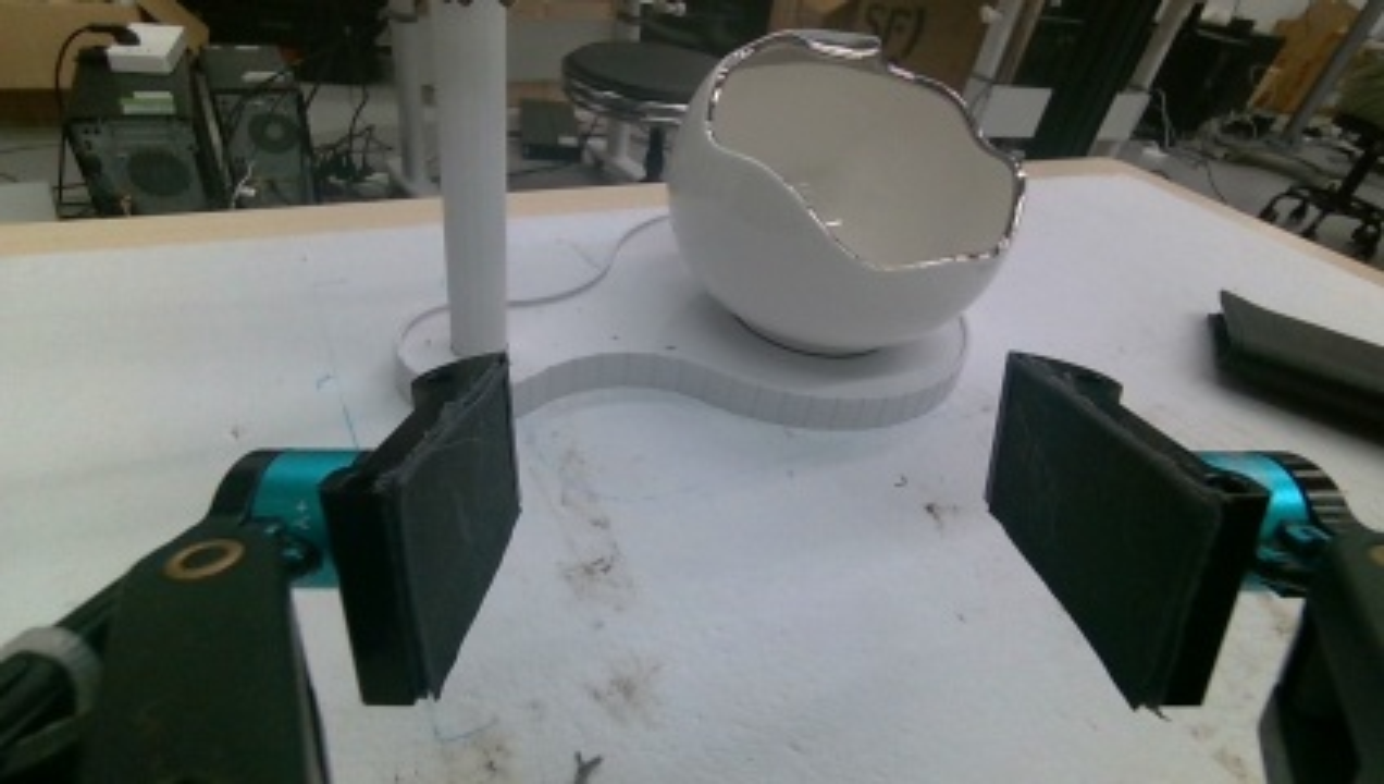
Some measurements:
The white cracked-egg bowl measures 4.9 inches across.
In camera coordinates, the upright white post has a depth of 8.5 inches.
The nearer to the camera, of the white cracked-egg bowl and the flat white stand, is the flat white stand.
